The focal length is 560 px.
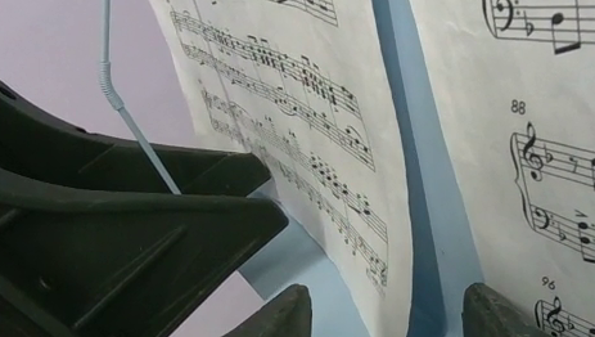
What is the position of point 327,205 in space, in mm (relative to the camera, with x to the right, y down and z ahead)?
(11, 13, 199)

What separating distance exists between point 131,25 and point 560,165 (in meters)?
0.672

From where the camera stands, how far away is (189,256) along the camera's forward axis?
19.8 cm

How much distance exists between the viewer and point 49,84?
2.152ft

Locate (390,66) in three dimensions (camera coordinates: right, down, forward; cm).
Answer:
(2.0, -2.1, 11.7)

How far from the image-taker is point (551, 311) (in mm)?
104

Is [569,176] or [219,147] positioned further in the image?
[219,147]

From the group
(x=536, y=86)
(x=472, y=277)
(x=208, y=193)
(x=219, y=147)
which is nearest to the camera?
(x=536, y=86)

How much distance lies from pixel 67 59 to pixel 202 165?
462 mm

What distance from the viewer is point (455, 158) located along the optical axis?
0.364 feet

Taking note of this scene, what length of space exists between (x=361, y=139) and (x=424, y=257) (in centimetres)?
3.5

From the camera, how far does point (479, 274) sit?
0.409 feet

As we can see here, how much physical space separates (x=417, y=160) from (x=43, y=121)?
0.189 metres

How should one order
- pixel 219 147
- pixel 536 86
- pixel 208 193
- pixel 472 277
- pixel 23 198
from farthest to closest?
pixel 219 147 > pixel 208 193 > pixel 23 198 > pixel 472 277 > pixel 536 86

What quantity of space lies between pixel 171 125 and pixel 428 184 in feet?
2.121

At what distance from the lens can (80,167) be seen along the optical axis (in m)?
0.258

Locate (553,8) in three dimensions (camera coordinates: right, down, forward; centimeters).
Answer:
(3.6, -2.3, 7.6)

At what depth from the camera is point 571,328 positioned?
100 millimetres

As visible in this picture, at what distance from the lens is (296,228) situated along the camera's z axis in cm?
25.5

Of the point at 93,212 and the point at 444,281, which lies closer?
the point at 444,281

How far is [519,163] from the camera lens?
94 millimetres

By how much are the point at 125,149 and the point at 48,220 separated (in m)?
0.079

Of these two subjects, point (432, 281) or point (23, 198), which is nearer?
point (432, 281)
